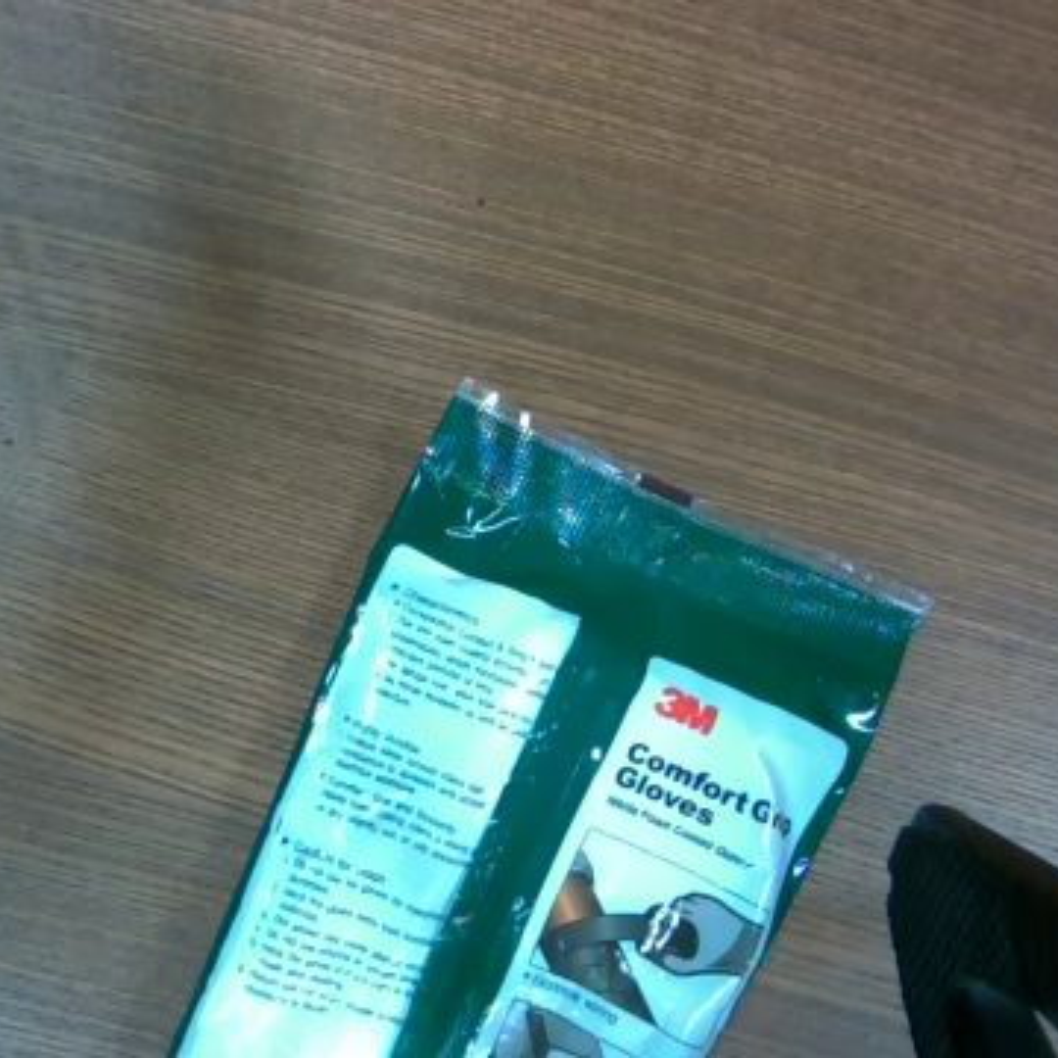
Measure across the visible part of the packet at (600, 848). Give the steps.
True size ≈ 13.2 cm
Edges: (312, 713), (775, 931)
Apparent size = sqrt((775 - 312)^2 + (931 - 713)^2) = 512 px
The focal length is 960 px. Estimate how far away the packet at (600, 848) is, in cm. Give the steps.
Distance from the camera = focal length * true size / apparent size = 960 * 13.2 / 512 = 24.8 cm
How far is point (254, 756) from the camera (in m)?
0.251
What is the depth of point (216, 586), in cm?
25.3
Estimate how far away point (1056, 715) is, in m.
0.262
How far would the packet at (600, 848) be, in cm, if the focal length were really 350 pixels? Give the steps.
Distance from the camera = focal length * true size / apparent size = 350 * 13.2 / 512 = 9.0 cm
